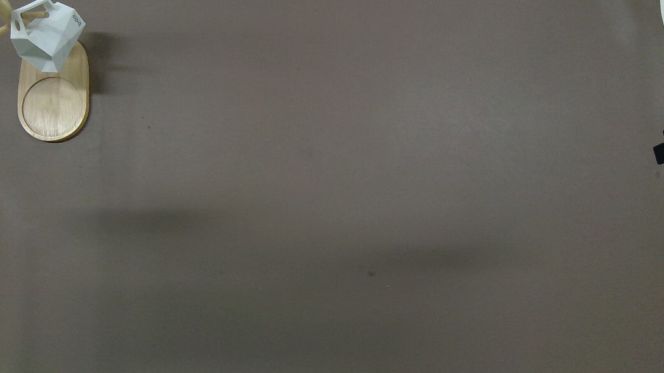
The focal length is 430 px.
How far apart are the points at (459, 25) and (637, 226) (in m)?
0.53
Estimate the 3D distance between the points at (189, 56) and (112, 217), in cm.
35.4
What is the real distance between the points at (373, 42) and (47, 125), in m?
0.67
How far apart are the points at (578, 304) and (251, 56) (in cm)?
80.8
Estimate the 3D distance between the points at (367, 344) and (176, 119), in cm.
57.3
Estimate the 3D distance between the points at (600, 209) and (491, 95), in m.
0.31
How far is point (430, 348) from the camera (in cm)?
82.6
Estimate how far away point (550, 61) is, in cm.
87.7
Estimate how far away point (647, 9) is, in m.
0.88
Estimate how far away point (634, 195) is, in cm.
84.9
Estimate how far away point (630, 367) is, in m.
0.82
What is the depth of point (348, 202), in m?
0.85
